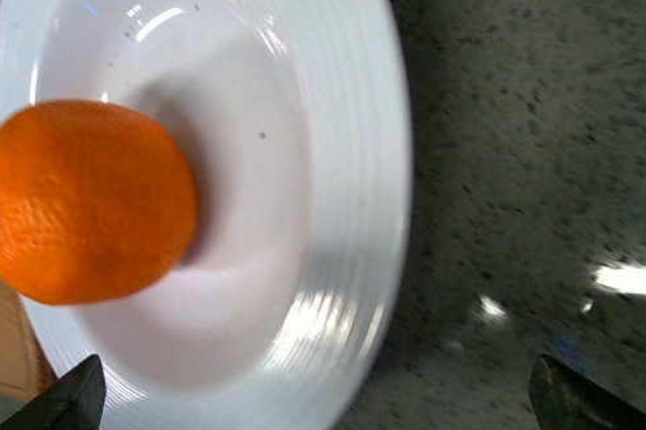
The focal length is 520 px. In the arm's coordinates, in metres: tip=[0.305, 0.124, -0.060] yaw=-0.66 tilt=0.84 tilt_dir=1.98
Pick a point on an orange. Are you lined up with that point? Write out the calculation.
Orange: at (86, 200)
Where the gripper would land if lowered vertically: (388, 335)
Error right in the picture ≈ -0.085 m
Error up in the picture ≈ 0.028 m
Picture right, in the arm's axes = (cos(yaw), sin(yaw)) = (cos(-0.66), sin(-0.66)) = (0.790, -0.613)
Picture up, in the arm's axes = (-sin(yaw), cos(yaw)) = (0.613, 0.790)
Move = error right × picture right + error up × picture up = -0.085 × (0.790, -0.613) + 0.028 × (0.613, 0.790) = (-0.050, 0.074) m
Target = tip + move = (0.305, 0.124) + (-0.050, 0.074) = (0.255, 0.198) m
Length of the move = √((-0.050)² + 0.074²) = 0.089 m
Lined up (within 0.02 m)? 0.089 ≥ 0.02, so no
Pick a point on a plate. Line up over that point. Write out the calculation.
Plate: at (254, 42)
Where the gripper would land if lowered vertically: (388, 335)
Error right in the picture ≈ -0.065 m
Error up in the picture ≈ 0.079 m
Picture right, in the arm's axes = (cos(yaw), sin(yaw)) = (cos(-0.66), sin(-0.66)) = (0.790, -0.613)
Picture up, in the arm's axes = (-sin(yaw), cos(yaw)) = (0.613, 0.790)
Move = error right × picture right + error up × picture up = -0.065 × (0.790, -0.613) + 0.079 × (0.613, 0.790) = (-0.003, 0.102) m
Target = tip + move = (0.305, 0.124) + (-0.003, 0.102) = (0.302, 0.226) m
Length of the move = √((-0.003)² + 0.102²) = 0.102 m
Lined up already (within 0.02 m)? 0.102 ≥ 0.02, so no
